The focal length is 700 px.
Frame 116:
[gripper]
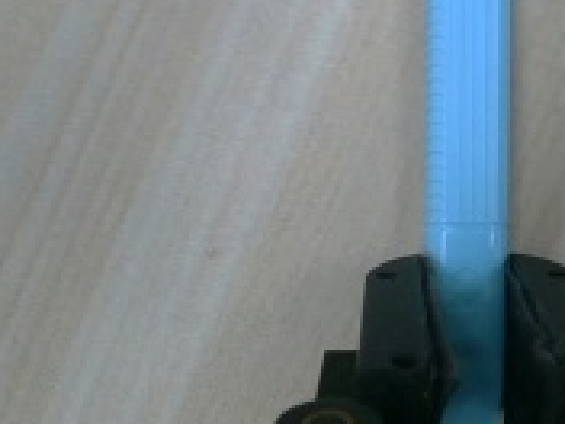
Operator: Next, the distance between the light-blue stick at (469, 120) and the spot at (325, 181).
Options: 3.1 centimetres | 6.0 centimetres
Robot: 3.1 centimetres
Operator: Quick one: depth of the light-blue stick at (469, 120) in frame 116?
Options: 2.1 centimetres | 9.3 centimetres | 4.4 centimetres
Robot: 9.3 centimetres
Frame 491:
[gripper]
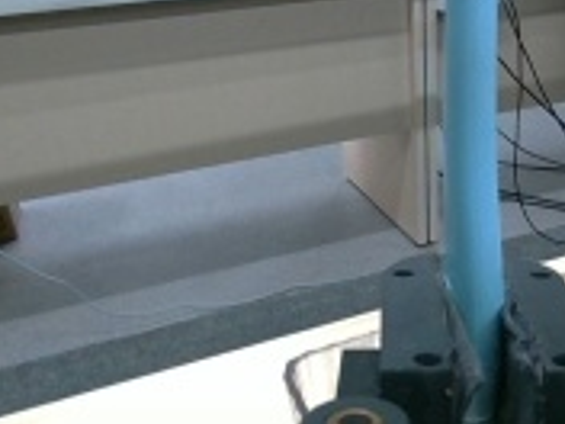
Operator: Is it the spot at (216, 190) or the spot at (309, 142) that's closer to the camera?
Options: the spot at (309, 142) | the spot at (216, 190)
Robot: the spot at (309, 142)
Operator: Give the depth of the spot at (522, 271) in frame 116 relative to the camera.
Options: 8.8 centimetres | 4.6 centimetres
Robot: 8.8 centimetres
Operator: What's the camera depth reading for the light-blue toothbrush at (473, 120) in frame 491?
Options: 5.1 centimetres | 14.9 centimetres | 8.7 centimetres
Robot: 8.7 centimetres
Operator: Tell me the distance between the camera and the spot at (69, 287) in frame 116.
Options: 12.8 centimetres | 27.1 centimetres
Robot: 12.8 centimetres
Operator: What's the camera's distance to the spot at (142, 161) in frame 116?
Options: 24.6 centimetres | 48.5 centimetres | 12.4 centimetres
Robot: 12.4 centimetres
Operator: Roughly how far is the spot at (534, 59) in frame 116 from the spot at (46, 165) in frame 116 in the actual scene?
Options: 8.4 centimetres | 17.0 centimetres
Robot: 8.4 centimetres
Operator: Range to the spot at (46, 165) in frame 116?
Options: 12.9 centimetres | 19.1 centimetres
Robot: 12.9 centimetres
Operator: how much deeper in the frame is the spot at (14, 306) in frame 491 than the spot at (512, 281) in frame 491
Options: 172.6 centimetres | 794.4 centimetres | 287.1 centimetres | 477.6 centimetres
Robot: 172.6 centimetres
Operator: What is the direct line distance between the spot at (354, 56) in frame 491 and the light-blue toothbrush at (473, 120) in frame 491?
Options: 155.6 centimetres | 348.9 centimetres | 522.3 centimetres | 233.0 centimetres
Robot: 155.6 centimetres
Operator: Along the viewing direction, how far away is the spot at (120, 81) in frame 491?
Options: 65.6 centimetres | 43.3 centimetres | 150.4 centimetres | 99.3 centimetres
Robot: 150.4 centimetres
